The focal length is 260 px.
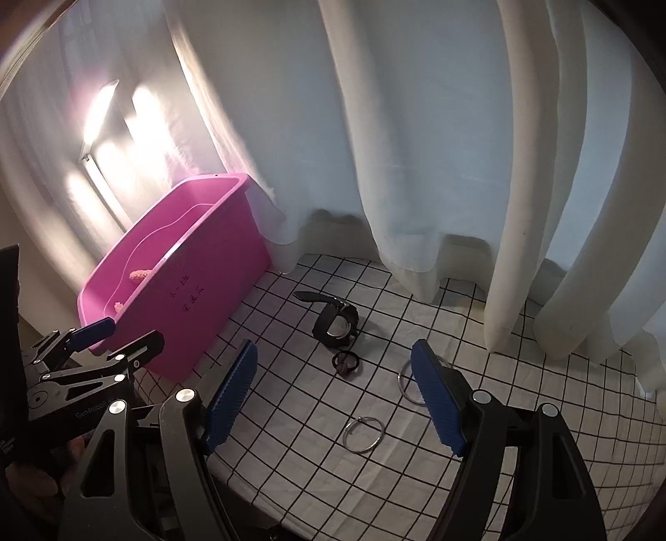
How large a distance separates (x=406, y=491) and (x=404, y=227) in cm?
31.3

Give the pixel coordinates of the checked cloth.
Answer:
(588, 415)

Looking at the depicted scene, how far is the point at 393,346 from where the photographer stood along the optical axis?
0.34 metres

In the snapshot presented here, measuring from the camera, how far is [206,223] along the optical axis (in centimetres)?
30.6

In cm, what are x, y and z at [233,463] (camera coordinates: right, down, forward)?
(-13.8, 24.6, 26.8)

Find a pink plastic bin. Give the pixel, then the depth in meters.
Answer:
[208, 291], 0.359 meters

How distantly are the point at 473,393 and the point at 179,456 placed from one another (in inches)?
3.58

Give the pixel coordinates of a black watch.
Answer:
(337,323)

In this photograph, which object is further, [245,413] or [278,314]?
[278,314]

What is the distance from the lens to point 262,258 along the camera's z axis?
18.15 inches

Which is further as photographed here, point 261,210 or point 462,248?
point 261,210

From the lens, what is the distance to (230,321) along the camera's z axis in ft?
1.40

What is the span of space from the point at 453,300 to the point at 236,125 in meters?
0.39

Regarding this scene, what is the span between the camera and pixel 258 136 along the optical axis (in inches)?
11.16

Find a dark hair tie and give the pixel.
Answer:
[346,362]

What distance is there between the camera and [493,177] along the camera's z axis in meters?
0.23

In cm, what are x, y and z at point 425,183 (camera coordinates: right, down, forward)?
(9.3, -10.3, 23.6)

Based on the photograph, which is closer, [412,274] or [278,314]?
[412,274]

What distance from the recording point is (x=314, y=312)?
40.1 centimetres

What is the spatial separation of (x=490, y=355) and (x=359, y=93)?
34.6 cm

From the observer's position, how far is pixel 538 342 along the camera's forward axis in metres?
0.28
